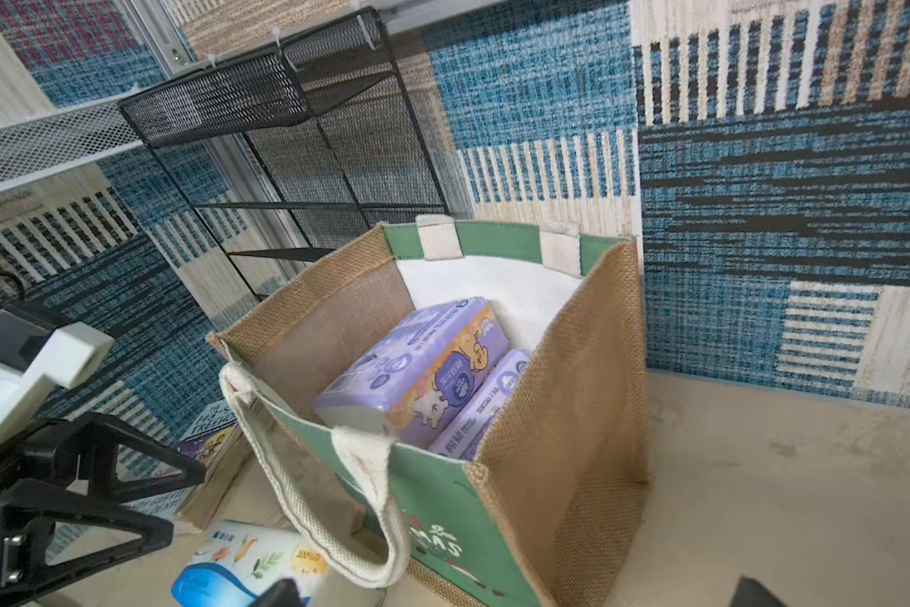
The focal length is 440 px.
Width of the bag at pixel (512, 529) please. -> 14.0 inches wide.
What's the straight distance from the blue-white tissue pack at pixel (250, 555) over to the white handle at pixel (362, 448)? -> It's about 9.1 inches.
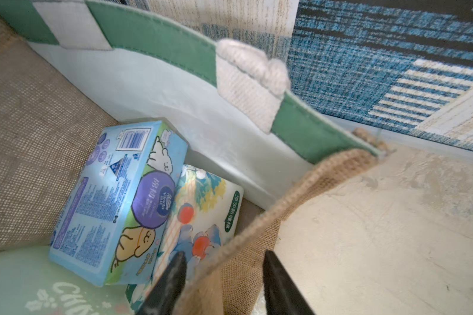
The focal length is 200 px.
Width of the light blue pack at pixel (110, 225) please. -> 4.1 inches wide.
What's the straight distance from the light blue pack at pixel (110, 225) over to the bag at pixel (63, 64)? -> It's about 5.3 inches.
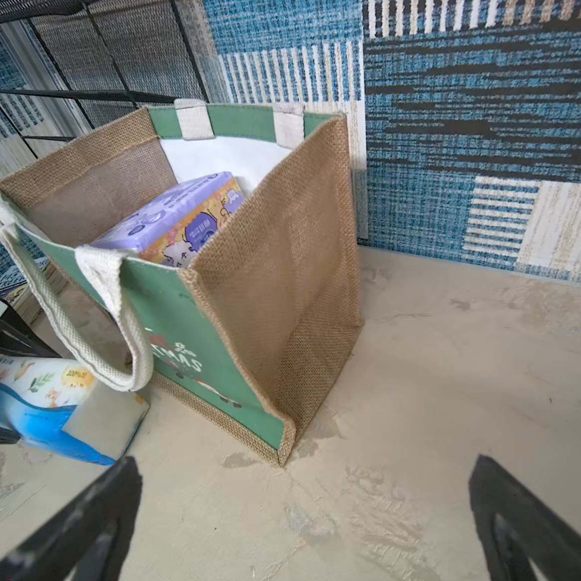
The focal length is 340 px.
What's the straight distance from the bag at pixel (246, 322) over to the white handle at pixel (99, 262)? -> It's about 3.6 inches.
